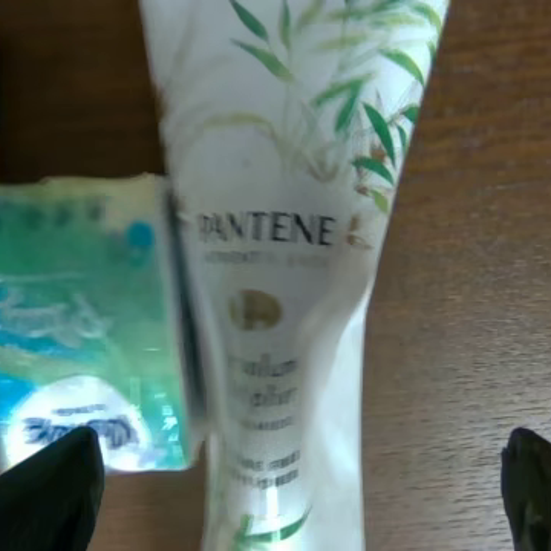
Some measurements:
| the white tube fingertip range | 74 millimeters |
